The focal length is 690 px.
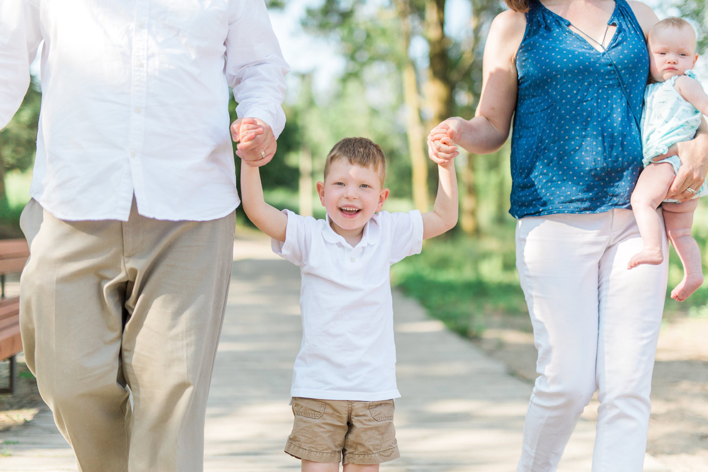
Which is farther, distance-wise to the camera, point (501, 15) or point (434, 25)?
point (434, 25)

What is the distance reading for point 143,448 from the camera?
2.04m

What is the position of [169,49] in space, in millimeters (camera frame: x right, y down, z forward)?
(-522, -526, 1950)

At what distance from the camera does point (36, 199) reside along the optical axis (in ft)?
6.56

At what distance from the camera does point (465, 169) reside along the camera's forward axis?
1869 cm

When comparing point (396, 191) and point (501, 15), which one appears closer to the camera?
point (501, 15)

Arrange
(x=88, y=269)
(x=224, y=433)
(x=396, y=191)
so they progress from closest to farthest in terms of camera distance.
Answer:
(x=88, y=269), (x=224, y=433), (x=396, y=191)

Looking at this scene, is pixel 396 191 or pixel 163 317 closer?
pixel 163 317

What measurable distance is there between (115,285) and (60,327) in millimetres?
188

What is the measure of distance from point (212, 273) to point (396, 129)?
1187 inches

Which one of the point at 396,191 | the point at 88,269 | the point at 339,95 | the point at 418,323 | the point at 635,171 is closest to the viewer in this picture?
the point at 88,269

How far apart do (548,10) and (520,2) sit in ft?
0.33

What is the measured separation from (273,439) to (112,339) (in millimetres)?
1834

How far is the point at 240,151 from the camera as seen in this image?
81.0 inches

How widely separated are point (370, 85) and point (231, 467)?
1890 cm

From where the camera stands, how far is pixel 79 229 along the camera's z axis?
195cm

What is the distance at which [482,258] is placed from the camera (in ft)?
40.5

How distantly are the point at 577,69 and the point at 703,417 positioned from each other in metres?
2.99

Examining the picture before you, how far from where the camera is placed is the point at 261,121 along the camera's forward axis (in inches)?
81.2

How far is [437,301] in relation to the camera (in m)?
8.57

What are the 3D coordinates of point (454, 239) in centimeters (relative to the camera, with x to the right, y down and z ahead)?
(217, 8, 1488)

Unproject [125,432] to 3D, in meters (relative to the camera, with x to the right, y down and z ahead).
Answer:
(-0.72, 0.62, 2.17)

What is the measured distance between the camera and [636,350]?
2275mm
